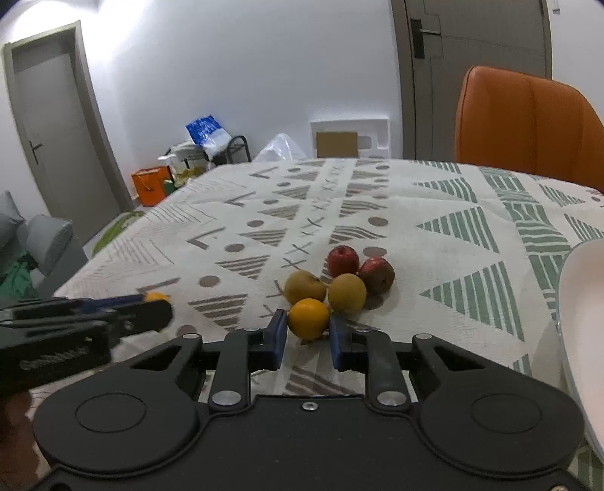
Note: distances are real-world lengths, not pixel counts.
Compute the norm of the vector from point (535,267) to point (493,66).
About 148.3 centimeters.
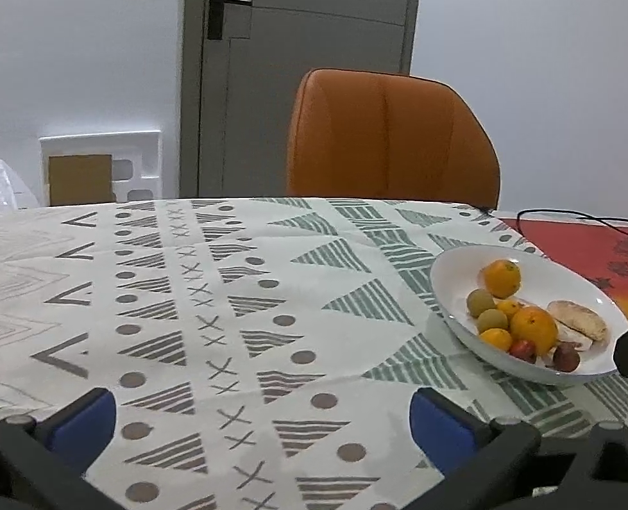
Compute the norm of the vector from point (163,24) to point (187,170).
About 57.6 centimeters.
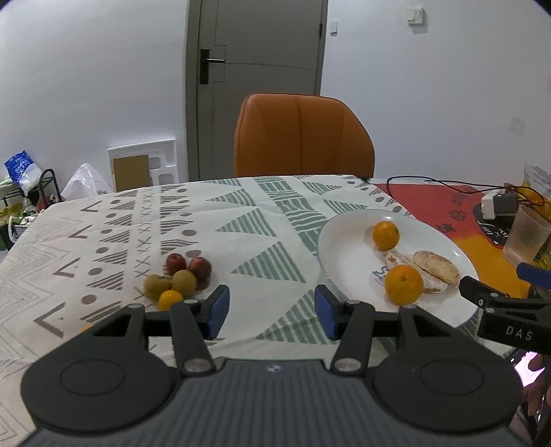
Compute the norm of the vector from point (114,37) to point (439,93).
About 174.2 centimeters.
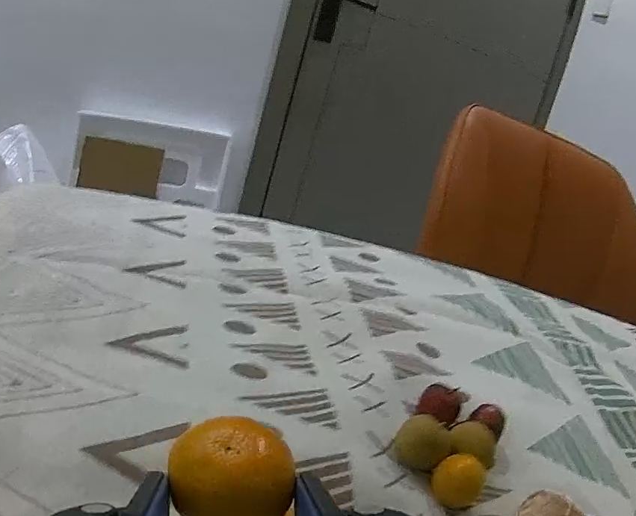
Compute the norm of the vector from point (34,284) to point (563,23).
About 184.9 centimeters.
